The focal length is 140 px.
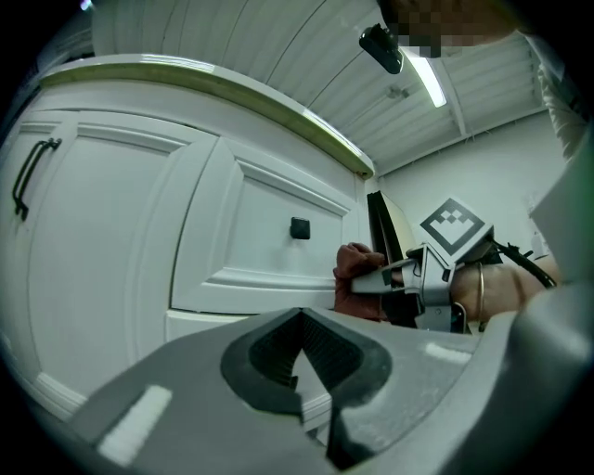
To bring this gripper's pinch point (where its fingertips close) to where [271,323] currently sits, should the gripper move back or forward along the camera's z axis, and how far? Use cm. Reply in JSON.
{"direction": "back", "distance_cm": 2.8}

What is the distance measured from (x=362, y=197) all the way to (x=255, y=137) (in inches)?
10.89

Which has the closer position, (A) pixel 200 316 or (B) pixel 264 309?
(A) pixel 200 316

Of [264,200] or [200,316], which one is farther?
[264,200]

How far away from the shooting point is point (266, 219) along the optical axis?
188mm

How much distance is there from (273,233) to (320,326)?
0.14 metres

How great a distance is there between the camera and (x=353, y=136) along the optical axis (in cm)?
204.4

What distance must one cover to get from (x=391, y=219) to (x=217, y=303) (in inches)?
77.59

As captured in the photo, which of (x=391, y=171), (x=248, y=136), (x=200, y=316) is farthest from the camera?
(x=391, y=171)

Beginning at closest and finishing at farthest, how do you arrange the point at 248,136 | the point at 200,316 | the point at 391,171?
the point at 200,316 → the point at 248,136 → the point at 391,171

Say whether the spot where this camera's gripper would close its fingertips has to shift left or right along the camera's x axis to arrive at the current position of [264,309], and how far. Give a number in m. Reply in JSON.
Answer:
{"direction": "left", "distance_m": 0.049}

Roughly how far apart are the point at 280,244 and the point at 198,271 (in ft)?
0.35

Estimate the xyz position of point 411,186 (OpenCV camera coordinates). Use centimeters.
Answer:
(208.4, -95.5, 206.0)

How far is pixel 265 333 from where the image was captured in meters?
0.07

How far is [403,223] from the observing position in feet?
6.09

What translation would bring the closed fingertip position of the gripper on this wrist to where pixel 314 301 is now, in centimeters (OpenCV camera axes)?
(1.7, 4.3, 8.9)

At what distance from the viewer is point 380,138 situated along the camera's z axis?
1.93 metres

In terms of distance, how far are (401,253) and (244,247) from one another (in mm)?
1810

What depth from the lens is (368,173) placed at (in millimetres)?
335

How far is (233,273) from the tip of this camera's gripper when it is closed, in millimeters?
92

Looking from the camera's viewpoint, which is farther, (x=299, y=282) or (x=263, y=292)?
(x=299, y=282)

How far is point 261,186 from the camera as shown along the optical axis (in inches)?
7.47

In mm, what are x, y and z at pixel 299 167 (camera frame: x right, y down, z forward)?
(3, -125, 231)

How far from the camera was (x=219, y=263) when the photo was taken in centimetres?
14.3

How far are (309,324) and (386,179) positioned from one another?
325.1cm

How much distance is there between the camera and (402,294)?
0.15 metres

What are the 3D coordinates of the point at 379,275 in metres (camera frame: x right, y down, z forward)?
(0.102, 0.047, 0.158)
